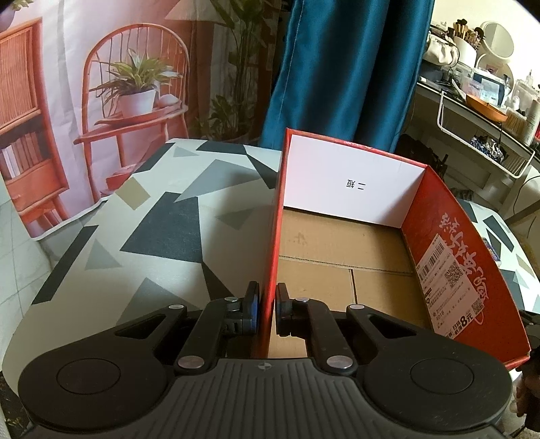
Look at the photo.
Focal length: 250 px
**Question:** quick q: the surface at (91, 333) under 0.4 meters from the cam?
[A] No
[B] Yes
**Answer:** [B] Yes

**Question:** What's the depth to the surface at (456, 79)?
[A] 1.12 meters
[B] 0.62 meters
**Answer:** [B] 0.62 meters

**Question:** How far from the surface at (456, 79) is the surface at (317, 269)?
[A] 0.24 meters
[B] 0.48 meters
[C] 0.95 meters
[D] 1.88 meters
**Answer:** [C] 0.95 meters

